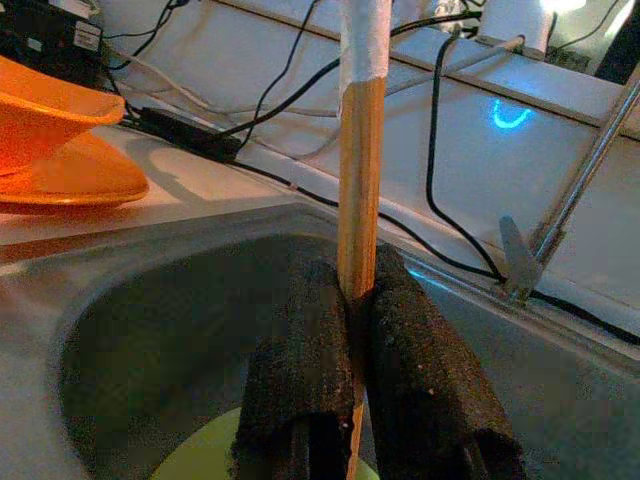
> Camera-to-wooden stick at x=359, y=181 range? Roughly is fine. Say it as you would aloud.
Seventy-eight millimetres
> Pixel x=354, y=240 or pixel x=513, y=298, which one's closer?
Pixel x=354, y=240
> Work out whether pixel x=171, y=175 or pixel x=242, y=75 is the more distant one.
Pixel x=242, y=75
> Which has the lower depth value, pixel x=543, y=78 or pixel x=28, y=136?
Pixel x=28, y=136
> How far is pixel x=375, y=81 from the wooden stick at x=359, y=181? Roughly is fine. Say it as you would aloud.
Nineteen millimetres
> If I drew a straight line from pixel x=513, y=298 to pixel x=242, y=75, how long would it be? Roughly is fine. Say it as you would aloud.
Four hundred forty-two millimetres
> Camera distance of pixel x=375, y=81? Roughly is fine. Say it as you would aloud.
Seventy-seven millimetres
